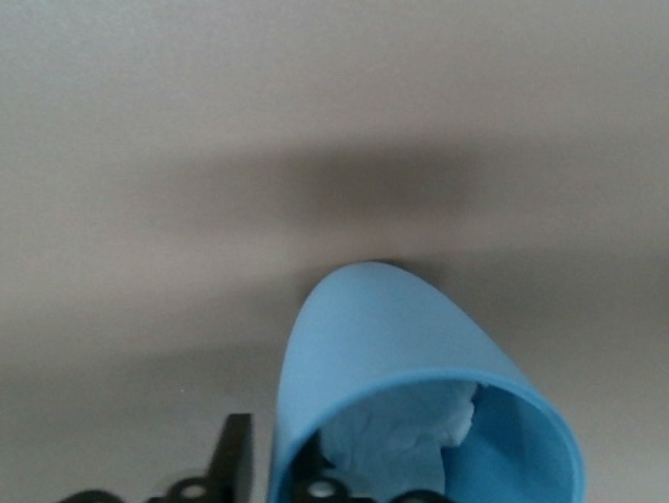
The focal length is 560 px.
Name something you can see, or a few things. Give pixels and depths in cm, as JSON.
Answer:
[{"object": "cup", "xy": [417, 377], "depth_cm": 13.0}]

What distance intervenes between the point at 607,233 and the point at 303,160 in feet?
0.430

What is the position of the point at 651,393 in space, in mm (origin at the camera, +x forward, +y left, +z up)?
(270, -149, -67)

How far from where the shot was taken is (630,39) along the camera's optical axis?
0.208 m

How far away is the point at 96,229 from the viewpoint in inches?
8.19

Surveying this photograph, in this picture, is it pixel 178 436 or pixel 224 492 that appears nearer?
pixel 224 492

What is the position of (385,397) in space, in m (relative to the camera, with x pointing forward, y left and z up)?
(0.197, -0.018, -0.051)

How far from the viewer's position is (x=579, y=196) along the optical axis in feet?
0.750

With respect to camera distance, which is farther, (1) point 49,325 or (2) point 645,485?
(2) point 645,485

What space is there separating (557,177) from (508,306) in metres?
0.058

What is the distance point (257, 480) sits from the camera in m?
0.260

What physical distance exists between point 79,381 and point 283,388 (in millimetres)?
117

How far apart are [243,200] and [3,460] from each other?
161mm

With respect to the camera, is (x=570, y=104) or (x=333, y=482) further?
(x=570, y=104)

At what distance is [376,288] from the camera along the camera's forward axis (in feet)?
0.633

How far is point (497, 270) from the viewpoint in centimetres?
23.6

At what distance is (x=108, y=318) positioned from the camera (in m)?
0.222

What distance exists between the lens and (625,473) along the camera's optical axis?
0.287 meters
